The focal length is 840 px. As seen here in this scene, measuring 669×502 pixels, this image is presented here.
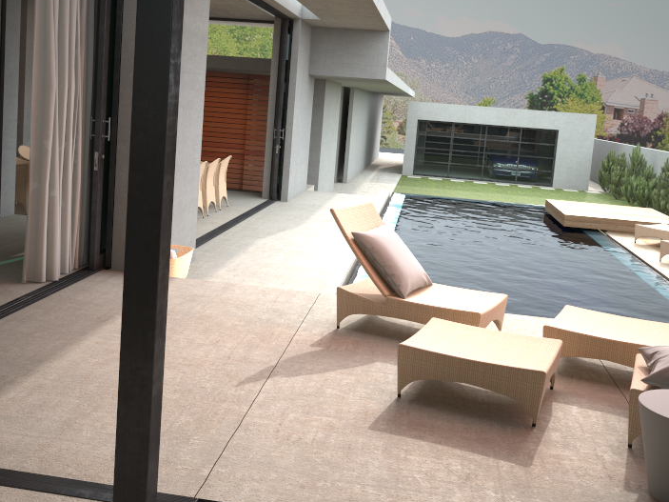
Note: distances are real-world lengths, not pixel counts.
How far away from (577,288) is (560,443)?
5658 mm

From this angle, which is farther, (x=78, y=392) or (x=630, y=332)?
(x=630, y=332)

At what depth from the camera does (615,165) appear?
29.8 metres

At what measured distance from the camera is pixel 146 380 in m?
2.89

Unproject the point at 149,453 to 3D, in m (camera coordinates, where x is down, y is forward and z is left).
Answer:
(0.70, 2.94, 0.64)

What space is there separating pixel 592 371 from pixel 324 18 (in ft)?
33.8

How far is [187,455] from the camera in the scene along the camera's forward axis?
365cm

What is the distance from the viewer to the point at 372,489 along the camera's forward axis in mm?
3508

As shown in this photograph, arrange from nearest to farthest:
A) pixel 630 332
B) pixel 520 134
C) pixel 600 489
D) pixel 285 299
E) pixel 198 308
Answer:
pixel 600 489 < pixel 630 332 < pixel 198 308 < pixel 285 299 < pixel 520 134

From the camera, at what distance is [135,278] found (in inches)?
111

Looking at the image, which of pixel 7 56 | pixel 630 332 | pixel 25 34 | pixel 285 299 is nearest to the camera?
pixel 630 332

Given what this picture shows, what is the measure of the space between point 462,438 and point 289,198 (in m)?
11.5

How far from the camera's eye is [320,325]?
593 centimetres

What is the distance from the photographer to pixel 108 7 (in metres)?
6.60

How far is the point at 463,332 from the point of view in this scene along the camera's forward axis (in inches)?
196

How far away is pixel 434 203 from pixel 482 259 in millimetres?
6114

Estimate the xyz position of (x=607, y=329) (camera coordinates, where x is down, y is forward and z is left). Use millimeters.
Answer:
(484, 5411, -1707)

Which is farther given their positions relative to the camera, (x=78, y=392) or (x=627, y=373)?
(x=627, y=373)

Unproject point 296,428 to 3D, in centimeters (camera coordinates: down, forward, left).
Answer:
(84, 407, 18)

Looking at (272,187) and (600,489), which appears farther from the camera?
(272,187)

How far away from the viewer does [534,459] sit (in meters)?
3.96

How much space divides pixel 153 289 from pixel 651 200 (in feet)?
79.4

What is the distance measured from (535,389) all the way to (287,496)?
1555 millimetres
